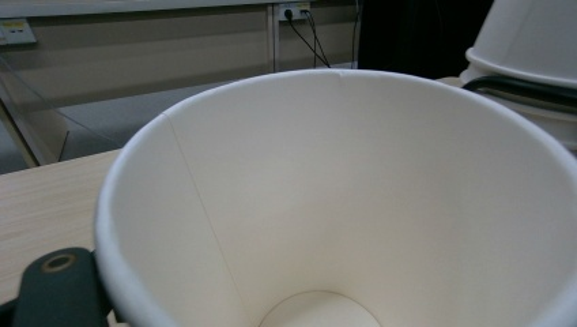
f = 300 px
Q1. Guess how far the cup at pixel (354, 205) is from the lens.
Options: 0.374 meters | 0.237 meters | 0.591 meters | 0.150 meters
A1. 0.150 meters

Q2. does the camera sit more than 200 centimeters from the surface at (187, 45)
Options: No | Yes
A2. No

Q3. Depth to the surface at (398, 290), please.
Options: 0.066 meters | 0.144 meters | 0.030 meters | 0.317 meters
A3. 0.144 meters

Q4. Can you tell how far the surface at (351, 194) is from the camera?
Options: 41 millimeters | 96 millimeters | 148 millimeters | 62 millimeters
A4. 148 millimeters

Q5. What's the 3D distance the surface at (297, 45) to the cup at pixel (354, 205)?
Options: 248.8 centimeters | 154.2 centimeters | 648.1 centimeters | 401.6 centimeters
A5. 154.2 centimeters

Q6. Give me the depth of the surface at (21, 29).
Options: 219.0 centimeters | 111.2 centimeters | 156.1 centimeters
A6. 111.2 centimeters

